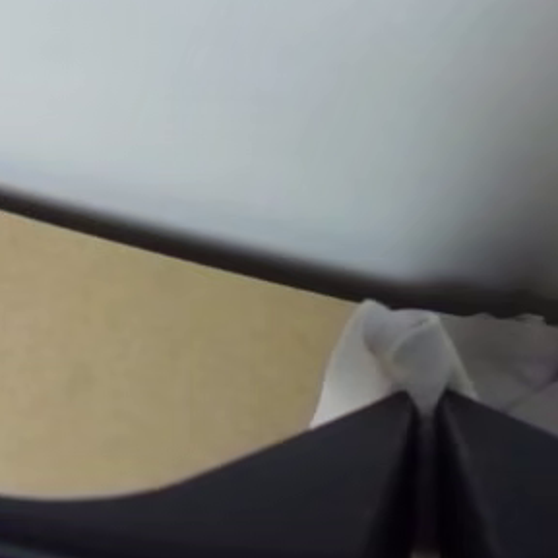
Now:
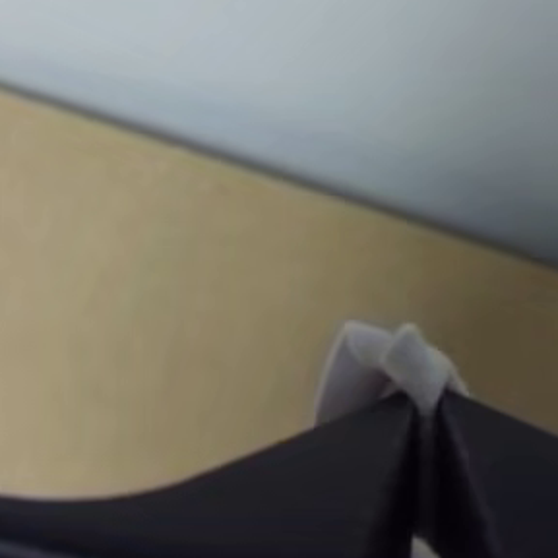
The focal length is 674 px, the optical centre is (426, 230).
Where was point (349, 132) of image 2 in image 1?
[105, 185]
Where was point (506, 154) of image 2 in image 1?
[229, 195]
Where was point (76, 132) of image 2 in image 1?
out of view
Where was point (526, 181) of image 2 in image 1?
[256, 213]
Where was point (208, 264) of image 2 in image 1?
out of view
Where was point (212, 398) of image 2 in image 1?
out of view
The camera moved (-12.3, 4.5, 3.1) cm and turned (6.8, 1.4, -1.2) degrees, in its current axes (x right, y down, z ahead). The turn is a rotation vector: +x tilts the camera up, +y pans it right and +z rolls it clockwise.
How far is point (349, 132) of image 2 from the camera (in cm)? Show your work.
Match in image 1: (105, 185)
Lens distortion: too large to triangulate
Estimated depth ≈ 24.4 cm
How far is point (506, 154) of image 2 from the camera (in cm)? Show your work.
Match in image 1: (229, 195)
Lens distortion: too large to triangulate
Estimated depth ≈ 25.2 cm
